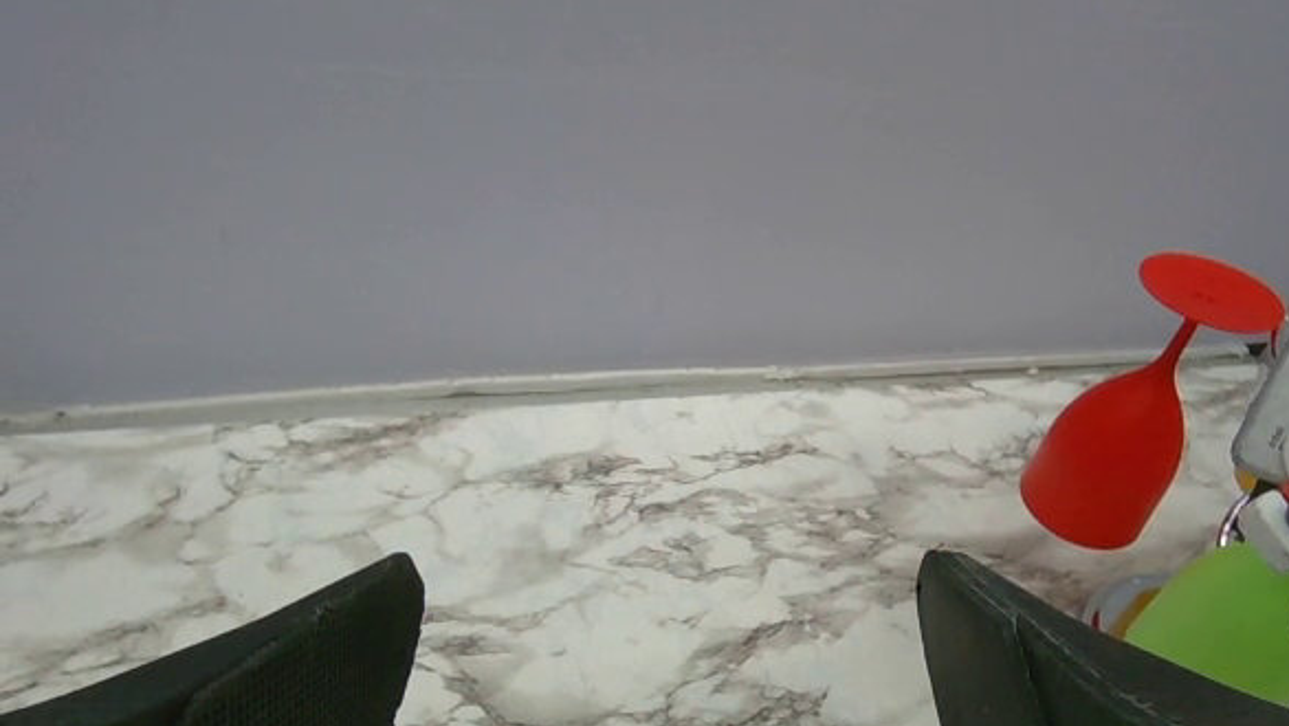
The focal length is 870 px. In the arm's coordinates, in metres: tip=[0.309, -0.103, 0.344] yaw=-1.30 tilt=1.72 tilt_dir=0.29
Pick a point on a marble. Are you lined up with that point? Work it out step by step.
Marble: pixel (671, 641)
Where the gripper would land if lowered vertically: below the image
Offset right in the image ≈ 0.030 m
Offset up in the image ≈ 0.229 m
Image right, in the arm's axes = (cos(yaw), sin(yaw)) = (cos(-1.30), sin(-1.30)) = (0.267, -0.964)
Image up, in the arm's axes = (-sin(yaw), cos(yaw)) = (0.964, 0.267)
Move = offset right × image right + offset up × image up = 0.030 × (0.267, -0.964) + 0.229 × (0.964, 0.267) = (0.229, 0.032) m
Target = tip + move = (0.309, -0.103) + (0.229, 0.032) = (0.538, -0.071) m
Length of the move = √(0.229² + 0.032²) = 0.231 m
Lined up (within 0.02 m)? 0.231 ≥ 0.02, so no
